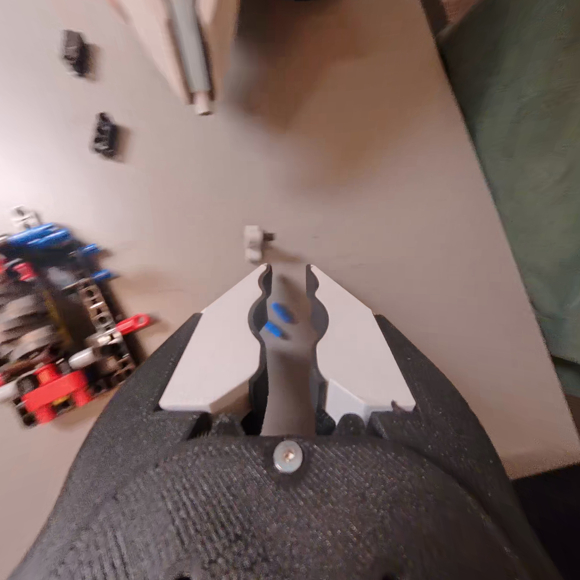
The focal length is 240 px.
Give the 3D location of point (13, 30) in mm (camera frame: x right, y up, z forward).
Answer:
(-158, 148, 139)

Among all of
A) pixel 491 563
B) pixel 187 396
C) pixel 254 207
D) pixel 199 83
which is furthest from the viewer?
pixel 254 207

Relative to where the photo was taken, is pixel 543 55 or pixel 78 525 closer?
pixel 78 525

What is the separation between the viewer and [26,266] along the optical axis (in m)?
0.128

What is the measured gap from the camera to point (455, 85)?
195mm

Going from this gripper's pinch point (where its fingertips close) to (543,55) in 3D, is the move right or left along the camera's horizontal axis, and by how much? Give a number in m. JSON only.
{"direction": "right", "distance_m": 0.150}

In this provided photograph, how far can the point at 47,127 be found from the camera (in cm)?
14.0

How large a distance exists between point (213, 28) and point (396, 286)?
0.171 meters

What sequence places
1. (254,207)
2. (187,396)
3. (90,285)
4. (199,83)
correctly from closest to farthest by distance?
(187,396) → (199,83) → (90,285) → (254,207)

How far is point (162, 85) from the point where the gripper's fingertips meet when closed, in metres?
0.141

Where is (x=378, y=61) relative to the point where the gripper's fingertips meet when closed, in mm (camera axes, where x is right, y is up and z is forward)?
(69, 164, 37)

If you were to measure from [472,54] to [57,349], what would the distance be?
0.311m

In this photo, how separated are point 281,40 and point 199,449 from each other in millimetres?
245

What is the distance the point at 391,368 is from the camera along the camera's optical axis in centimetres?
7.4

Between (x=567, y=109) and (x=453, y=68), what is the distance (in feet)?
0.293

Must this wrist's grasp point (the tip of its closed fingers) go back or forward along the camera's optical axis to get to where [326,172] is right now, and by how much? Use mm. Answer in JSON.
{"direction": "forward", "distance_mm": 23}

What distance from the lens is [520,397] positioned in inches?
7.76

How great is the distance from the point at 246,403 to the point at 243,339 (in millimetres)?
20

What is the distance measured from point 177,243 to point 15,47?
140 mm

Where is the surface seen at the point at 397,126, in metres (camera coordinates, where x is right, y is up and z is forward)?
(0.084, 0.128, 0.190)

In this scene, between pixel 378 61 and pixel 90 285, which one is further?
pixel 378 61

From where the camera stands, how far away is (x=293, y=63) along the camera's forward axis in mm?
175

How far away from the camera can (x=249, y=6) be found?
17.0cm

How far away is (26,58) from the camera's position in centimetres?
14.0

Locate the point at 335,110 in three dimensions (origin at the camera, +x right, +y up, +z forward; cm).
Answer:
(3.4, 13.2, 18.0)

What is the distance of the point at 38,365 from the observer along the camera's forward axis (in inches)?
4.39

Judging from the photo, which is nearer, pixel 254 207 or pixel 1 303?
pixel 1 303
